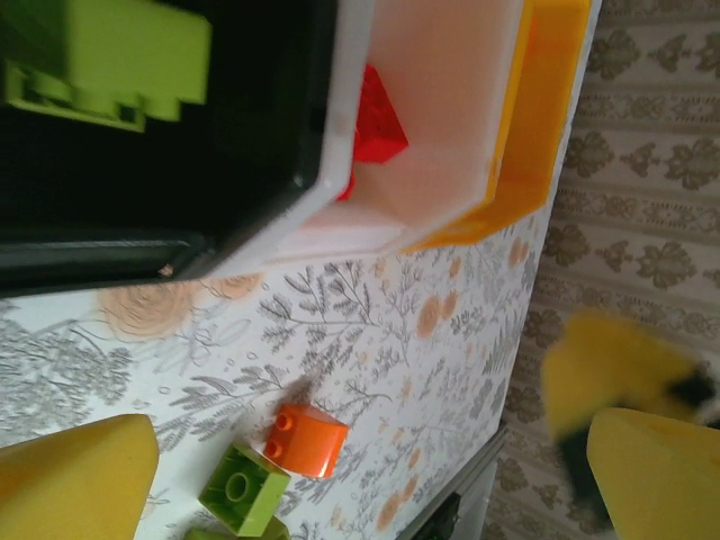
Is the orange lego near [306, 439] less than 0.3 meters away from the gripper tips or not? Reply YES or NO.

YES.

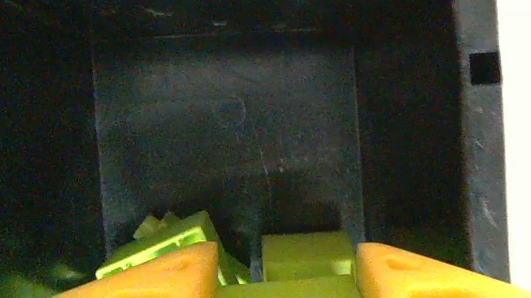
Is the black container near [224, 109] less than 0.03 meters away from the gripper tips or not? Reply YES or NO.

NO.

